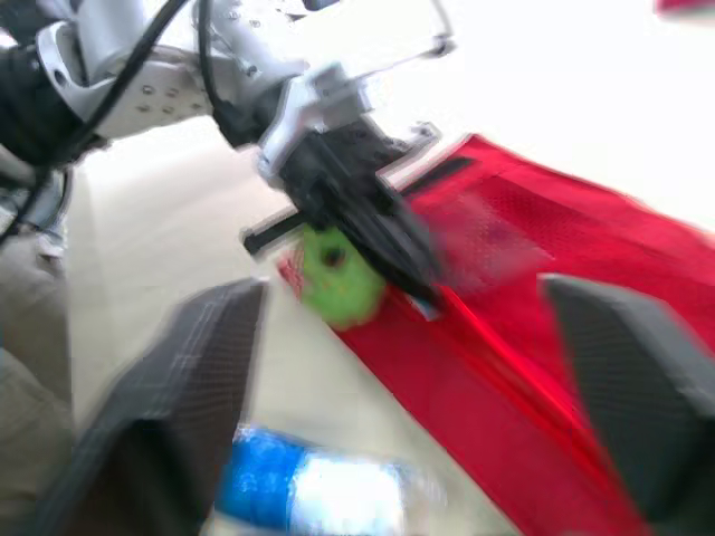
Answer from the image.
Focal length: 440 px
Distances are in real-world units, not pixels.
The estimated distance from the point at (611, 251) to the point at (324, 82) is 17.8 centimetres.
The point at (507, 518) appears at a camera distance of 17.5 centimetres.
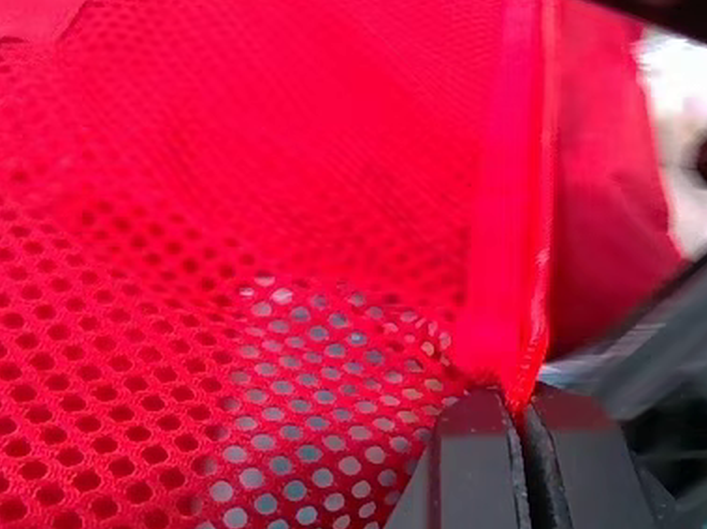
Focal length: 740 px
The estimated distance from the point at (154, 408) to the point at (100, 343) is 1.5 centimetres.
The point at (406, 296) appears at a camera distance of 13.2 centimetres.
